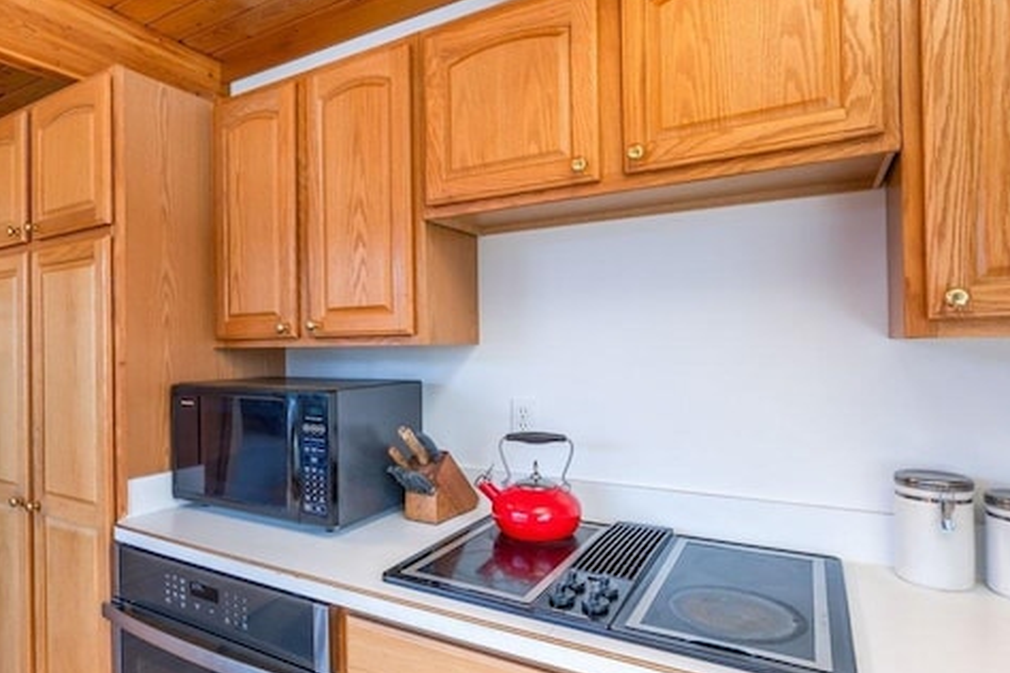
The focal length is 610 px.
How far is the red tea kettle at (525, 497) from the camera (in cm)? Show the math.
Opposite edges: (530, 429), (530, 544)
Real size ≈ 25.3 cm
Apparent size = 544 − 429 = 115 px
Distance from the camera = focal length × real size ÷ apparent size = 610 × 25.3 ÷ 115 = 134.2 cm
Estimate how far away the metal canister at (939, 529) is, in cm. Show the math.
Opposite edges: (934, 469), (934, 589)
Real size ≈ 21.8 cm
Apparent size = 589 − 469 = 120 px
Distance from the camera = focal length × real size ÷ apparent size = 610 × 21.8 ÷ 120 = 110.8 cm
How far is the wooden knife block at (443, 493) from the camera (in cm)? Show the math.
Opposite edges: (405, 518), (464, 472)
Real size ≈ 19.6 cm
Apparent size = √((464 − 405)² + (518 − 472)²) = 75 px
Distance from the camera = focal length × real size ÷ apparent size = 610 × 19.6 ÷ 75 = 159.4 cm
